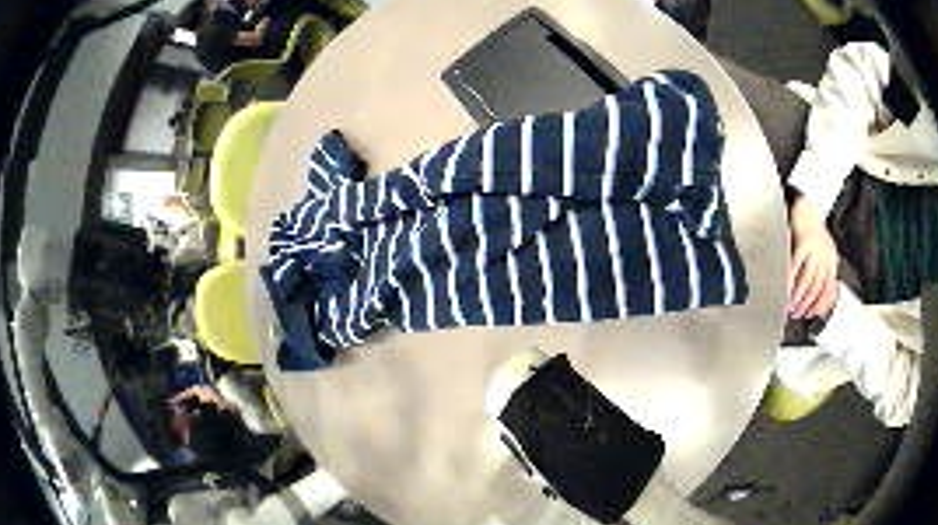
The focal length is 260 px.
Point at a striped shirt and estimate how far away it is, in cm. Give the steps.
Position in the image: (586, 215)
Opposite edges: (480, 131), (512, 324)
Apparent span = √((512 - 480)² + (324 - 131)²) = 196 px
Real span ≈ 15.8 cm
Distance from the camera = focal length · real span / apparent span = 260 · 15.8 / 196 = 21.0 cm
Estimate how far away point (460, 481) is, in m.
0.268
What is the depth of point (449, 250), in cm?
21.4
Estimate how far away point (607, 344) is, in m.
0.200
